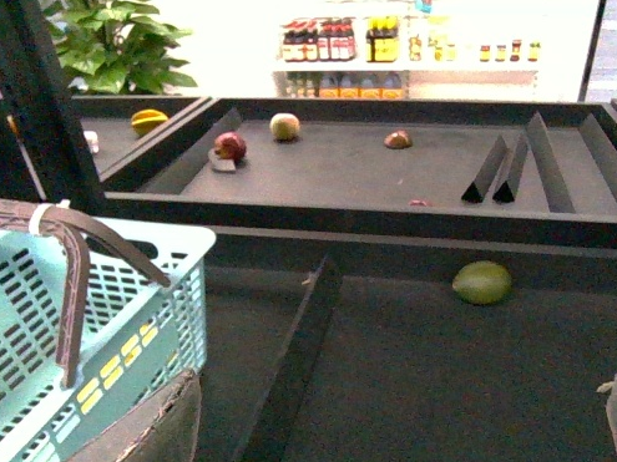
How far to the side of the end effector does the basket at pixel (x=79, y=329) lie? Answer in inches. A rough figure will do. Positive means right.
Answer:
-9
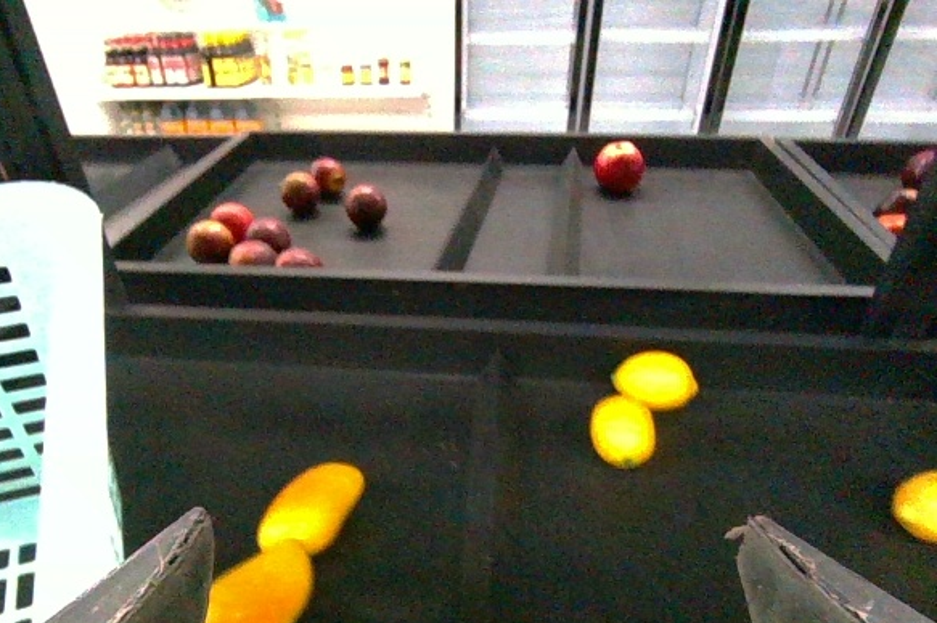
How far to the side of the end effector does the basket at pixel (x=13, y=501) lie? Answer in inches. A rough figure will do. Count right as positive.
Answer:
-10
